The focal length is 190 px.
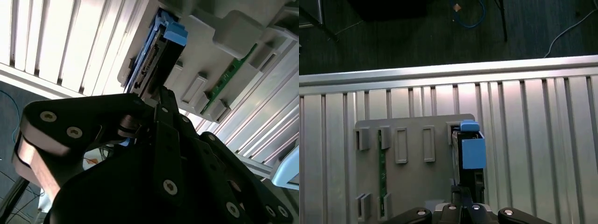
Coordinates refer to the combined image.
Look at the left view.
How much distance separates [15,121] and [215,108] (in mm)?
1570

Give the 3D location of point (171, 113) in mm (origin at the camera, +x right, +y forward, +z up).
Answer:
(15, 123, -1)

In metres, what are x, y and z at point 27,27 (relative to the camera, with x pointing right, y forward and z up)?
(-0.183, 0.276, 0.126)

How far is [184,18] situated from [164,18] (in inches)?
4.13

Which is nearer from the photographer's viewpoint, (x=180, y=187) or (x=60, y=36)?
(x=180, y=187)

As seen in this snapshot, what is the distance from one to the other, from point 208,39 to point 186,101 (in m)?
0.107

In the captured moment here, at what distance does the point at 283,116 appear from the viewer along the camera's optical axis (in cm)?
35.8

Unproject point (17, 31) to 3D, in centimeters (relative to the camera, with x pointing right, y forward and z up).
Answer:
(-20.1, 28.0, 12.2)

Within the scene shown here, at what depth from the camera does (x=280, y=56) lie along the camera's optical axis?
293 millimetres

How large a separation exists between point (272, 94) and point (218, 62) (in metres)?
0.127

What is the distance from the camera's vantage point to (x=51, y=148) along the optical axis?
0.238ft

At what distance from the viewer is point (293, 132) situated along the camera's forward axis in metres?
0.381

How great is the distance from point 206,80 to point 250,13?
108 millimetres

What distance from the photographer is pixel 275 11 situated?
9.96 inches

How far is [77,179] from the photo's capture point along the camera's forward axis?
2.43 inches

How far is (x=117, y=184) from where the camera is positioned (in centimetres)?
6.5

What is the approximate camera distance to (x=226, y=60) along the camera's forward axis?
29.2 cm

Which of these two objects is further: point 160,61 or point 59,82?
point 59,82

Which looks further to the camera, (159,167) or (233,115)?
(233,115)

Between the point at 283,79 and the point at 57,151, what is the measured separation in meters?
0.369

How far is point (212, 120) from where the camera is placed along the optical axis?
35.5 centimetres

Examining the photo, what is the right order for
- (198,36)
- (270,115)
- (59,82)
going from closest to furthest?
(198,36) → (59,82) → (270,115)

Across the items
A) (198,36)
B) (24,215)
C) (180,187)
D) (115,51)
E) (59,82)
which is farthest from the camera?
(24,215)
